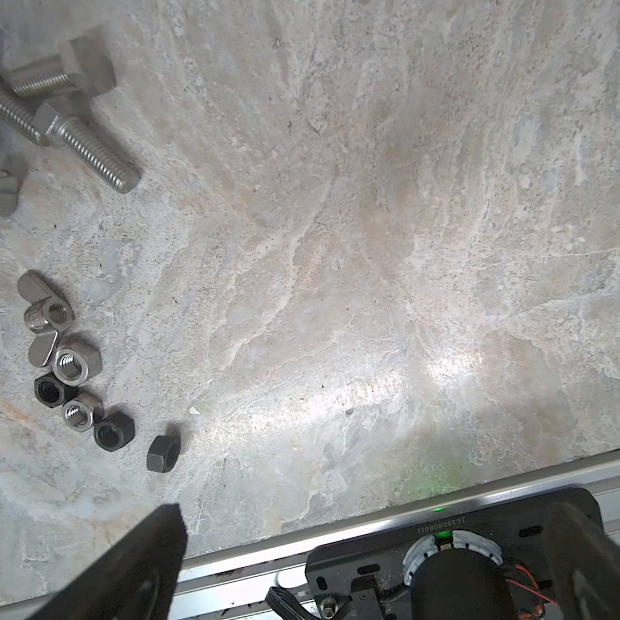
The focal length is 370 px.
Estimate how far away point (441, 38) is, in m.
0.196
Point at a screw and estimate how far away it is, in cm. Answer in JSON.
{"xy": [77, 70], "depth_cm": 18.8}
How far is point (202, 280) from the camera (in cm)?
23.2
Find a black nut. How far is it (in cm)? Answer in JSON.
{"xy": [114, 432], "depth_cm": 25.1}
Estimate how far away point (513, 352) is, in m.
0.229
